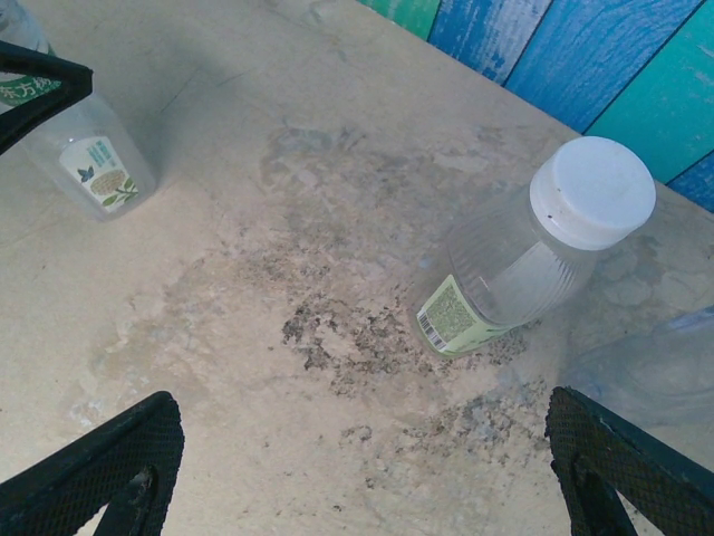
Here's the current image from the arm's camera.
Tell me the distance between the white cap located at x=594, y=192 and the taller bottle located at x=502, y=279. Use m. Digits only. 0.058
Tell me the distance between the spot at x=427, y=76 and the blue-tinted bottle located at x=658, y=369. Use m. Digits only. 0.327
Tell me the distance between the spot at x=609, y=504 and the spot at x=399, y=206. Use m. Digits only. 0.309
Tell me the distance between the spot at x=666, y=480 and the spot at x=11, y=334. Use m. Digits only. 0.373
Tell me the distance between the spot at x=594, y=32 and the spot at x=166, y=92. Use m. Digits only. 0.377
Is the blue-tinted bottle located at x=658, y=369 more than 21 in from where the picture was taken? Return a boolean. False
